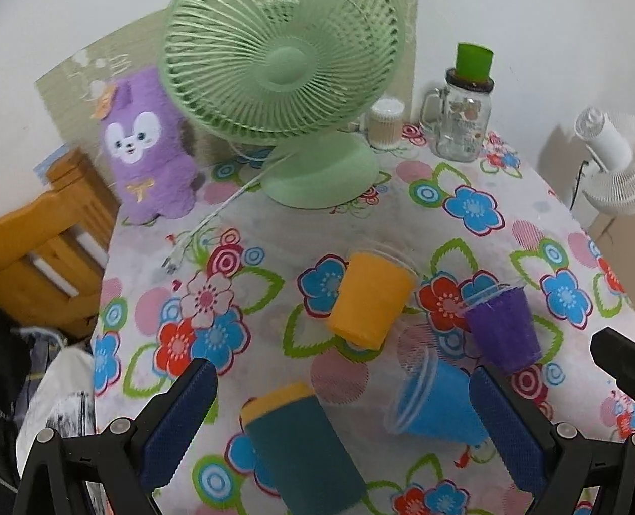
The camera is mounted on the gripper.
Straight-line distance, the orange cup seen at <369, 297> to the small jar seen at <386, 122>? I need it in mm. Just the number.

303

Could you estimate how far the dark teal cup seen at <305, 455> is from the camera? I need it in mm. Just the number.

193

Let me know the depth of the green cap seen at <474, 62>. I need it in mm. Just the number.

318

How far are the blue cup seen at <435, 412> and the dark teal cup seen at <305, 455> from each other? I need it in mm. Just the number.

101

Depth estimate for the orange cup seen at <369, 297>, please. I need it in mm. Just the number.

262

